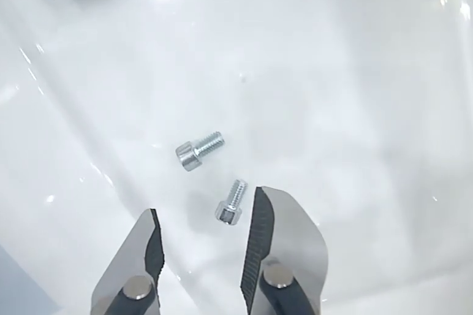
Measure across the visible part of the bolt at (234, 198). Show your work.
Real size ≈ 2.6 cm
Edges: (223, 222), (244, 180)
Size in the image = √((244 − 223)² + (222 − 180)²) = 47 px
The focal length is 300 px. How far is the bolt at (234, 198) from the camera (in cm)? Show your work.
Depth = focal length × real size ÷ size in the image = 300 × 2.6 ÷ 47 = 16.6 cm
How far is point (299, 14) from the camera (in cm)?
11.7
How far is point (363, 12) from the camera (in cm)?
11.4
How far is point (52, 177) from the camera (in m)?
0.174
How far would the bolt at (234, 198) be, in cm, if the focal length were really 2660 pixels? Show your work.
Depth = focal length × real size ÷ size in the image = 2660 × 2.6 ÷ 47 = 147.1 cm
